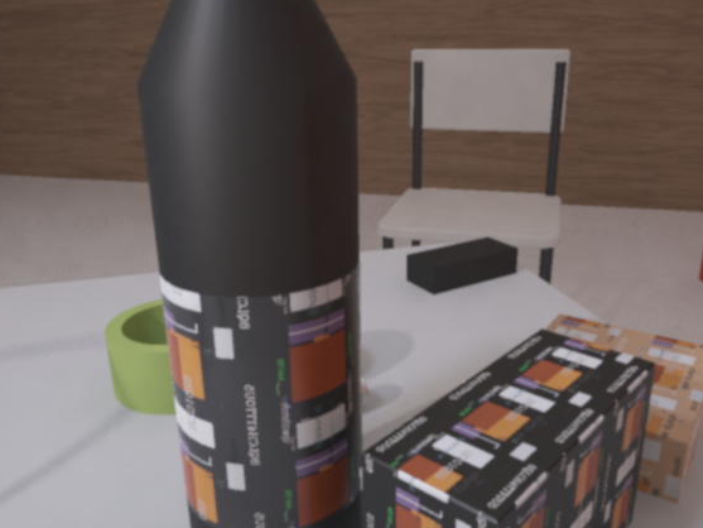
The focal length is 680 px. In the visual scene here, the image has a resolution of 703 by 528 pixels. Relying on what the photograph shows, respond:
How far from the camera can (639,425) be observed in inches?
13.09

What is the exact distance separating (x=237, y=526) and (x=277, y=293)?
113 millimetres

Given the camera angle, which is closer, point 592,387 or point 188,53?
point 188,53

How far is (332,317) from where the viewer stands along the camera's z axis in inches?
11.13

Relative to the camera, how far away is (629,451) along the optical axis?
1.081ft

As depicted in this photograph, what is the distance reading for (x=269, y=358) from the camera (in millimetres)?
274

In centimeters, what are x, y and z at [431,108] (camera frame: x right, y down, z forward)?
(22.4, -43.8, 192.0)

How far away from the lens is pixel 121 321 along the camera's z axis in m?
0.51

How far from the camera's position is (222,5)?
24.3 cm

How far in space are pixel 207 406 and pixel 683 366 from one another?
317 mm

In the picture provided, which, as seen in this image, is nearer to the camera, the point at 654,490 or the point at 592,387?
the point at 592,387

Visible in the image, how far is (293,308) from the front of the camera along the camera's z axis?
0.885ft

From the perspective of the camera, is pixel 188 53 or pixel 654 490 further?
pixel 654 490

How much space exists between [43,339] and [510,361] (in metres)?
0.43

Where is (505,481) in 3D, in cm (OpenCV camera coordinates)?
(5.6, 7.9, 24.8)

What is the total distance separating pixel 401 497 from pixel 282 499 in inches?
2.56

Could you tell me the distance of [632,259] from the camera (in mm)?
2753

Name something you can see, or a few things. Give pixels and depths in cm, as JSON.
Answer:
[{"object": "block", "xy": [461, 264], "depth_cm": 67.5}, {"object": "box", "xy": [513, 465], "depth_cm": 25.7}]
